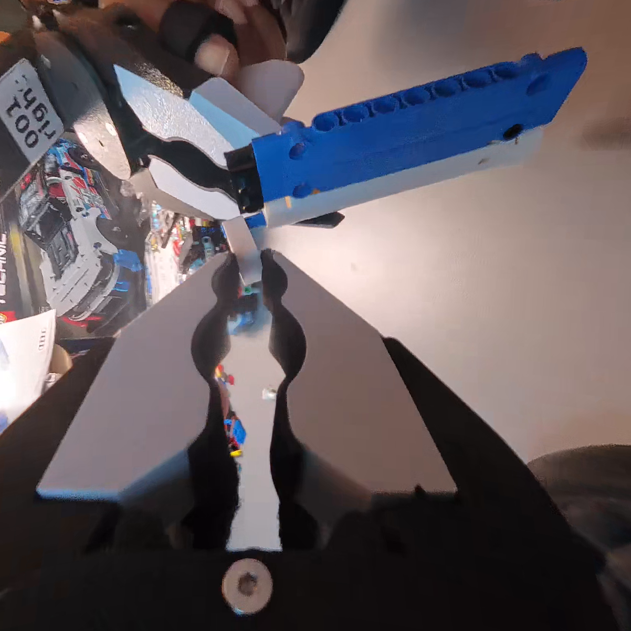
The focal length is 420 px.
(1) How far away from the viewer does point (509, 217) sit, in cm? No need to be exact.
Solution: 18 centimeters
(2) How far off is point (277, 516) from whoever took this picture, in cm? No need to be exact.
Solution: 34 centimeters
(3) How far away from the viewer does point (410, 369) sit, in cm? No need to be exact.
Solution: 9 centimeters
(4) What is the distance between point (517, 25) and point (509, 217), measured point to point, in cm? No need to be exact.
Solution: 7 centimeters
